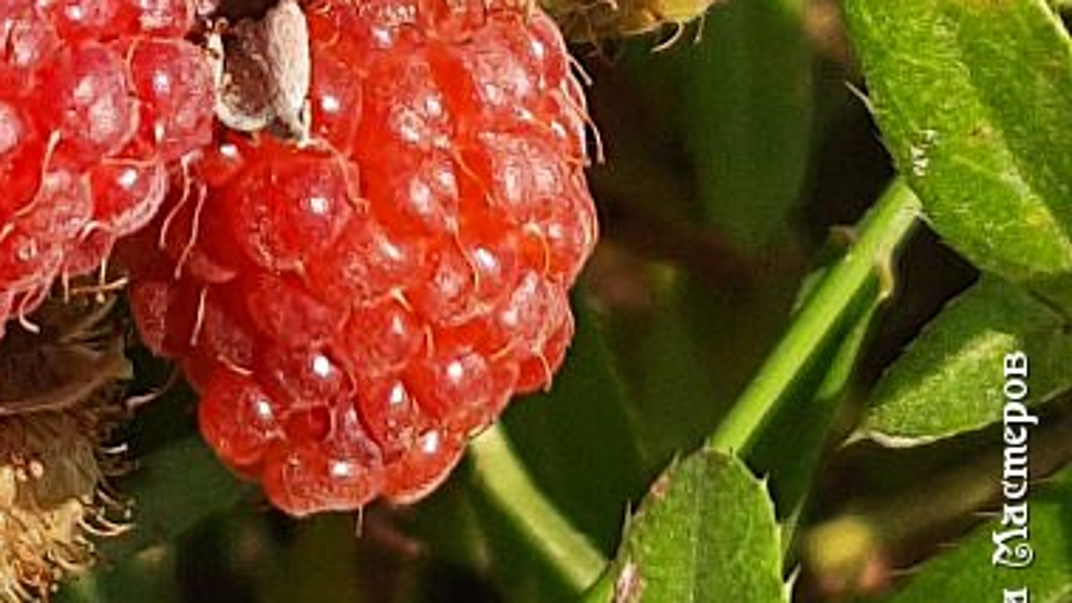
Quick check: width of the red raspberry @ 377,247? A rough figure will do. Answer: about 2 centimetres
